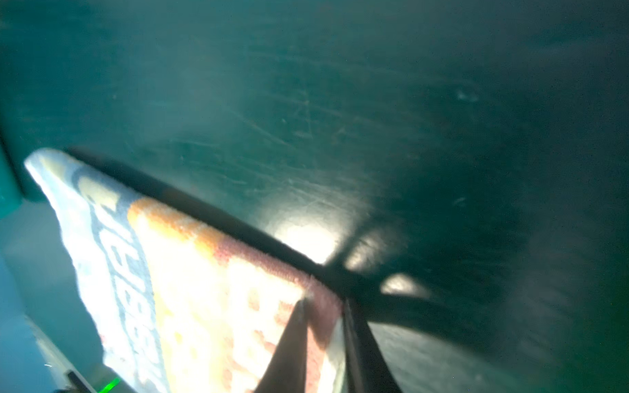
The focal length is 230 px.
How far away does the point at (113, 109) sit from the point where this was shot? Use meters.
approx. 0.132 m
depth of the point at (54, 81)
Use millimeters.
approx. 155 mm
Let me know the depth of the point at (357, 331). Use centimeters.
approx. 7.6 cm
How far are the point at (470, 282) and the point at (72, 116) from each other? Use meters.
approx. 0.242 m
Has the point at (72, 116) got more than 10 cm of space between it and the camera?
yep
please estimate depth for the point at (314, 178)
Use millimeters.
approx. 85 mm
